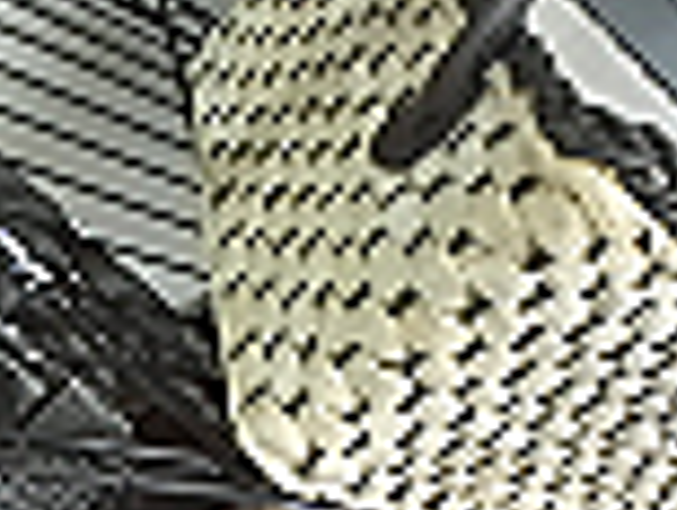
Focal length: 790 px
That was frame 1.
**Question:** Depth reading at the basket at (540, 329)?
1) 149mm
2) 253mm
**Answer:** 2)

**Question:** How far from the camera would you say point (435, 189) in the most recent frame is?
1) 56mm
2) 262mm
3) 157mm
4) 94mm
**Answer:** 2)

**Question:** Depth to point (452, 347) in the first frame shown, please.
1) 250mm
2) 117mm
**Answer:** 1)

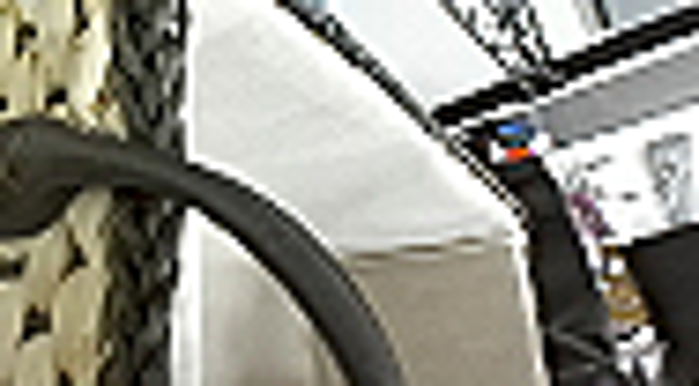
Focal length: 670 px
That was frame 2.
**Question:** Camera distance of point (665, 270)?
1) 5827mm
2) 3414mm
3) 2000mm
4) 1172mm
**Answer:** 3)

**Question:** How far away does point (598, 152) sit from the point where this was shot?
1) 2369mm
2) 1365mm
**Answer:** 1)

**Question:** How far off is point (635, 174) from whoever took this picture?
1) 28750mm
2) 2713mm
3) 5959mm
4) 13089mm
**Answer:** 2)

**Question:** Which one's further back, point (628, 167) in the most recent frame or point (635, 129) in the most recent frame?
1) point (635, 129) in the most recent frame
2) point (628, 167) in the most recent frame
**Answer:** 2)

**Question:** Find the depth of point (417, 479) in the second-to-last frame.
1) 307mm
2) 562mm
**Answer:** 1)

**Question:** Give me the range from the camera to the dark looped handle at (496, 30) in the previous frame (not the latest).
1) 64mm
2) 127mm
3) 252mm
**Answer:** 3)

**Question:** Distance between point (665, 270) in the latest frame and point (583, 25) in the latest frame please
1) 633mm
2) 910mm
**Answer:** 2)

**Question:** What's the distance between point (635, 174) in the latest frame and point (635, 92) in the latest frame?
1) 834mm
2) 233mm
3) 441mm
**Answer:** 1)

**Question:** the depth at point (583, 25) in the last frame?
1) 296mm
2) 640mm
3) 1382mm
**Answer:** 3)

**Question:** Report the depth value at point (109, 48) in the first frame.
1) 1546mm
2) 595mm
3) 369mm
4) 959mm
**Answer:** 2)

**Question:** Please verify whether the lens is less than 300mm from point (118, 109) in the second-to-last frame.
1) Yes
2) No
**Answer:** 2)

